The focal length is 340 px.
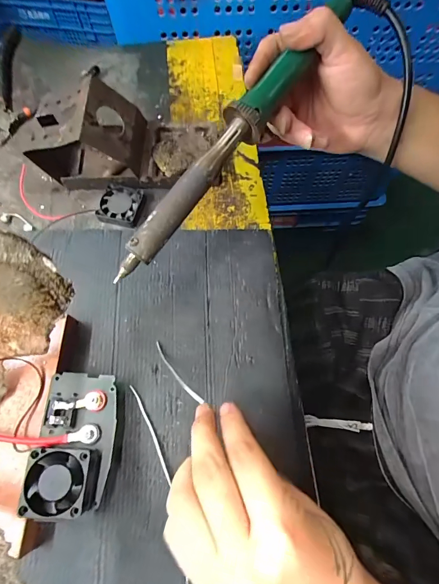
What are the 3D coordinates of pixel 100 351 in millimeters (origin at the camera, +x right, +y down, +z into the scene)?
(-104, 52, 296)

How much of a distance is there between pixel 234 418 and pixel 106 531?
12.9 centimetres

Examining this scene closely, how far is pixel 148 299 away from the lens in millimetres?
313

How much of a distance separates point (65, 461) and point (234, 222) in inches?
9.81

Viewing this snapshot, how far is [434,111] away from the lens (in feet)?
0.971

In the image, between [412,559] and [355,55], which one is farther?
[412,559]

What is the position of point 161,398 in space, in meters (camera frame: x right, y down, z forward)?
(-0.048, 0.088, 0.281)

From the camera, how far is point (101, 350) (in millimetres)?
296

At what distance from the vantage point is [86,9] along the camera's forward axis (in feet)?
3.579

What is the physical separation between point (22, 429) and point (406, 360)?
346 mm

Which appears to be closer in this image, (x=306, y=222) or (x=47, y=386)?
(x=47, y=386)

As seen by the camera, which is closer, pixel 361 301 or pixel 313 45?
pixel 313 45

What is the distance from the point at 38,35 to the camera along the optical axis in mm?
1230

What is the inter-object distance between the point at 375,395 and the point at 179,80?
42.0 cm

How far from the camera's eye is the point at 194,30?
46.5 centimetres

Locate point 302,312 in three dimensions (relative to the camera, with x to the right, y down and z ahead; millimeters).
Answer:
(95, 23, 388)

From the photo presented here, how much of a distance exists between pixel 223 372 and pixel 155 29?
18.62 inches

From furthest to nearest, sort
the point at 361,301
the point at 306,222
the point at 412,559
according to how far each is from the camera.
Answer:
the point at 306,222, the point at 361,301, the point at 412,559

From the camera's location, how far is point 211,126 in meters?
0.368

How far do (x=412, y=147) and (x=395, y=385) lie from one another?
0.740ft

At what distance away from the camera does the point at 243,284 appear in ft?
1.035

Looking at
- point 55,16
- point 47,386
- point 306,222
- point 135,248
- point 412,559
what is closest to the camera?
point 135,248

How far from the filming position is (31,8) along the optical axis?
1.140 m
